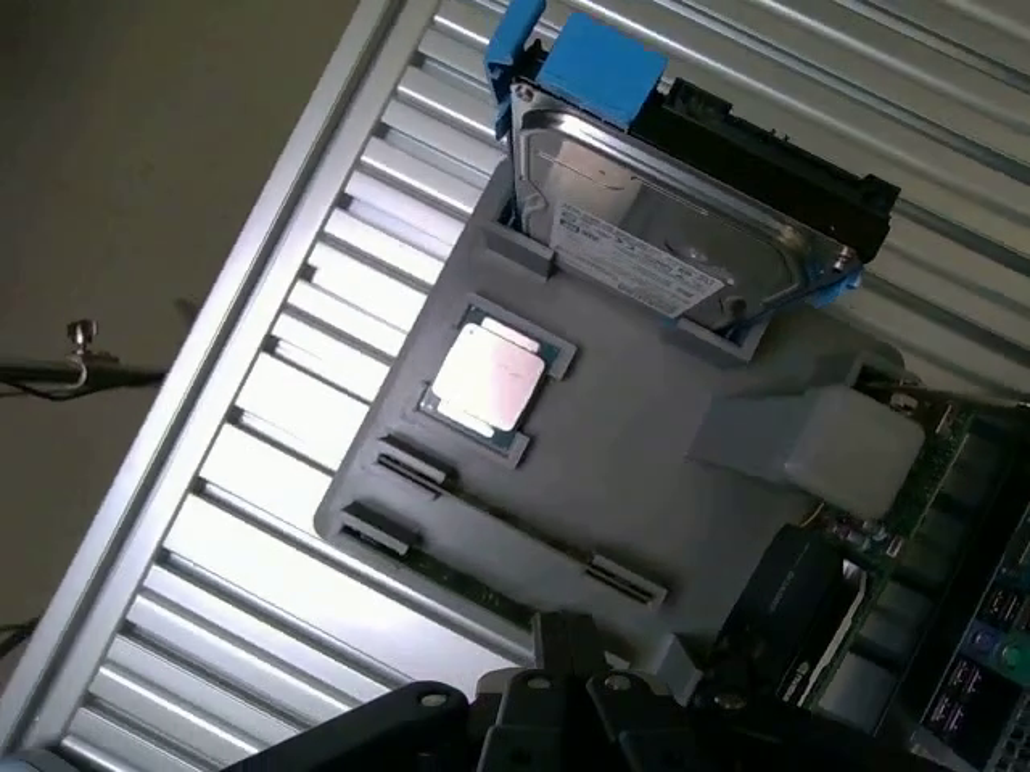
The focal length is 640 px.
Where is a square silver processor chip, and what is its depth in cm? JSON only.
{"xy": [488, 378], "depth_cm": 29.0}
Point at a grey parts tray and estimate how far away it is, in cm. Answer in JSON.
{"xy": [581, 507], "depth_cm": 30.1}
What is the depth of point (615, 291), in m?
0.286
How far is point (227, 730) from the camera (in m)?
0.311
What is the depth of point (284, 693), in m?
0.310
